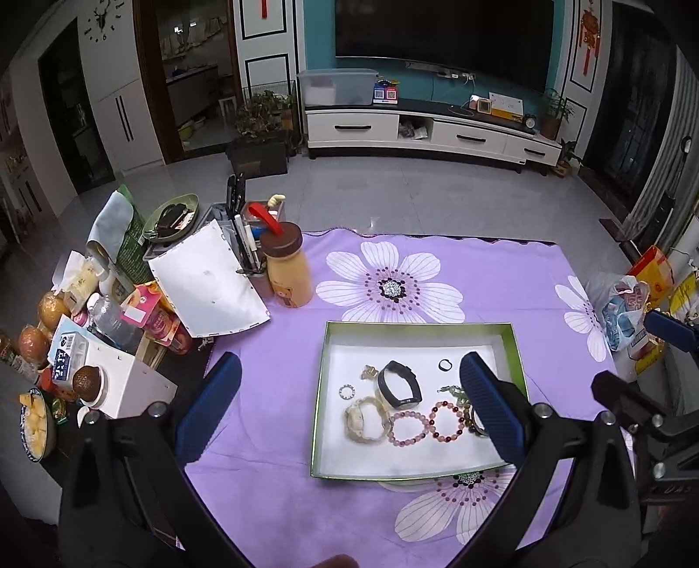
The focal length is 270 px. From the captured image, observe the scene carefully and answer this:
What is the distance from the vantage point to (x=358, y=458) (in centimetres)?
29.5

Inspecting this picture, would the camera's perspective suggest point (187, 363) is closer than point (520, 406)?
No

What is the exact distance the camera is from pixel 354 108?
1447 millimetres

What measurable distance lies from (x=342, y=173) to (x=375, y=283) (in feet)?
4.319

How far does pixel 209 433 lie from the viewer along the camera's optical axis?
74 mm

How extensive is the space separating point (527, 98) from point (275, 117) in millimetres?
2005

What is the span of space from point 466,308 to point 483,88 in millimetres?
1995

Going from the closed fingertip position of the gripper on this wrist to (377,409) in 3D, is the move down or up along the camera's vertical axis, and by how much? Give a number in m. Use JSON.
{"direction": "down", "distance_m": 0.149}

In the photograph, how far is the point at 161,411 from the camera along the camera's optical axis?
62 millimetres

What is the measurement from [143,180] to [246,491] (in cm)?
262.4

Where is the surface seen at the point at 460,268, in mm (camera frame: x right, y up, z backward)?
(225, 16, -512)

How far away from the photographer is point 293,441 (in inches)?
12.22

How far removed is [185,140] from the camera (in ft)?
7.536

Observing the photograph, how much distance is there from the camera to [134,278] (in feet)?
1.347

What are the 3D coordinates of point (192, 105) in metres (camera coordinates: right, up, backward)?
(-1.824, 1.994, -2.240)

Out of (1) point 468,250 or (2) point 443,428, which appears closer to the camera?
(2) point 443,428

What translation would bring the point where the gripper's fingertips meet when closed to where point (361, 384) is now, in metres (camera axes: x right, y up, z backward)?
(0.018, -0.120, -0.236)

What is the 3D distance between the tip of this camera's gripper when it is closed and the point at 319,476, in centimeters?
20.7

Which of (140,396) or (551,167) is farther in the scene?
(551,167)

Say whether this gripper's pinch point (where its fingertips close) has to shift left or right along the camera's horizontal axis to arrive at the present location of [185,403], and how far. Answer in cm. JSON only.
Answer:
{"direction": "left", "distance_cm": 5.4}

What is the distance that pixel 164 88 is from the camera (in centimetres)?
151.7

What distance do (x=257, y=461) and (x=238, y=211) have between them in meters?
0.391

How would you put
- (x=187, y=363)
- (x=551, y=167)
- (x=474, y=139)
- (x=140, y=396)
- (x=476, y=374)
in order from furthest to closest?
(x=551, y=167)
(x=474, y=139)
(x=187, y=363)
(x=140, y=396)
(x=476, y=374)

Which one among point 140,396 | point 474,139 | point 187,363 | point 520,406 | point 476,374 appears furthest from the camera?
point 474,139

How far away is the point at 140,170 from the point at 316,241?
2.639m

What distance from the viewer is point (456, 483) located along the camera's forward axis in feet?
0.862

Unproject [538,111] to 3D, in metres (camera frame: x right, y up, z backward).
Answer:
(1.589, 1.396, -1.511)
